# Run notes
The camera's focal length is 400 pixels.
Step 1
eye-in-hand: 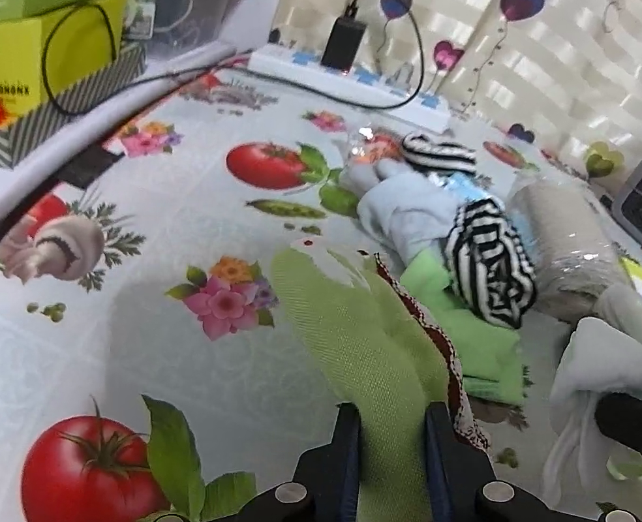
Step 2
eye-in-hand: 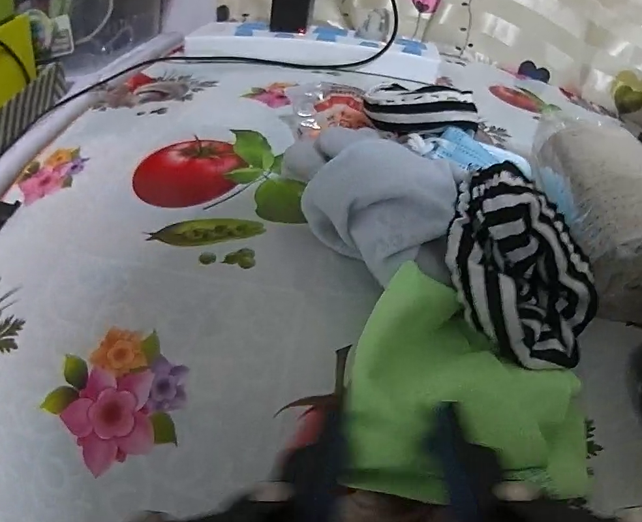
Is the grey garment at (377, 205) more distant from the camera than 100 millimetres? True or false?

True

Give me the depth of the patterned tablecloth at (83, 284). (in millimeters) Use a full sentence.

The estimated depth of the patterned tablecloth at (83, 284) from the camera is 159 millimetres.

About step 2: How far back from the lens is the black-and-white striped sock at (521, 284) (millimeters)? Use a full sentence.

The camera sees the black-and-white striped sock at (521, 284) at a depth of 131 millimetres.

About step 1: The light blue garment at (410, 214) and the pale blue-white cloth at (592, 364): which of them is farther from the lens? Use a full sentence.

For the light blue garment at (410, 214) versus the pale blue-white cloth at (592, 364), the deeper object is the light blue garment.

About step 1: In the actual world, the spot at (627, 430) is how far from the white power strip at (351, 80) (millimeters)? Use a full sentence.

The distance of the spot at (627, 430) from the white power strip at (351, 80) is about 451 millimetres.

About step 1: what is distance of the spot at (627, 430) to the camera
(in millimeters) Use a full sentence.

The spot at (627, 430) lies at roughly 102 millimetres from the camera.

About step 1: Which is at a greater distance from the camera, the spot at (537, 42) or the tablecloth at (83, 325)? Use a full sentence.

Of the spot at (537, 42) and the tablecloth at (83, 325), the one with the larger depth is the spot at (537, 42).

